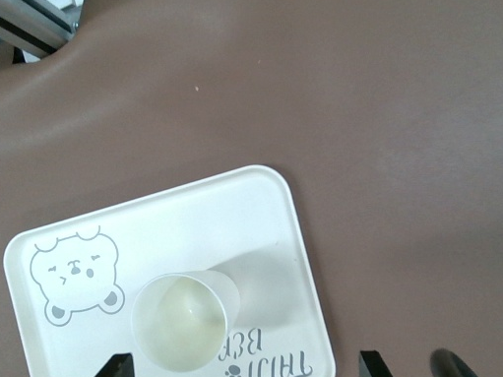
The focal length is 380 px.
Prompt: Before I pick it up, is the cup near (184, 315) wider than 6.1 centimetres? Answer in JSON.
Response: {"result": true}

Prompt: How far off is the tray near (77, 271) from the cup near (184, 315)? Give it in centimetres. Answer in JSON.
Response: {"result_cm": 12.3}

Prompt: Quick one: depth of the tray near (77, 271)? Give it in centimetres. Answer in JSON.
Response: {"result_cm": 38.8}

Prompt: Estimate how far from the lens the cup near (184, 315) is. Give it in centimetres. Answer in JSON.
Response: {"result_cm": 37.0}

